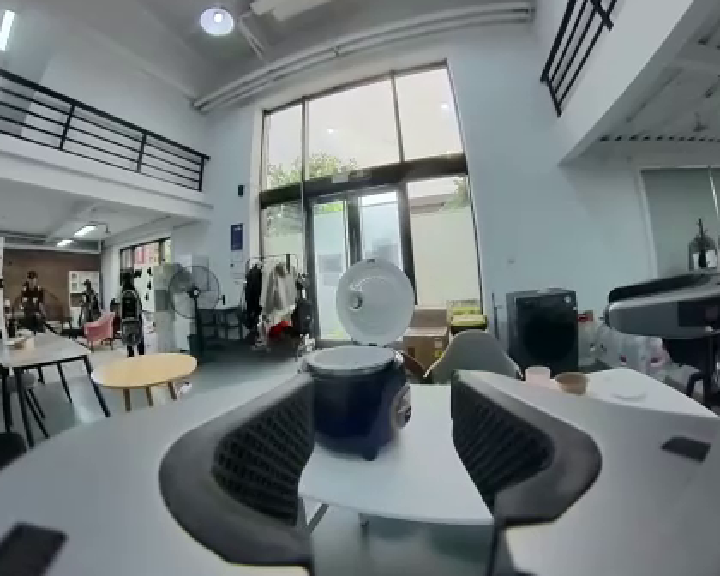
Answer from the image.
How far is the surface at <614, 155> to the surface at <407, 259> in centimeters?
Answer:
380 centimeters.
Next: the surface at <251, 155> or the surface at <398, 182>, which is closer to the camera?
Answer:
The surface at <398, 182>.
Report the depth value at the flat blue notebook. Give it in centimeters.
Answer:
I don't see a flat blue notebook.
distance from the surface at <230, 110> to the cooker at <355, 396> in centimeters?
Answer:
728 centimeters.
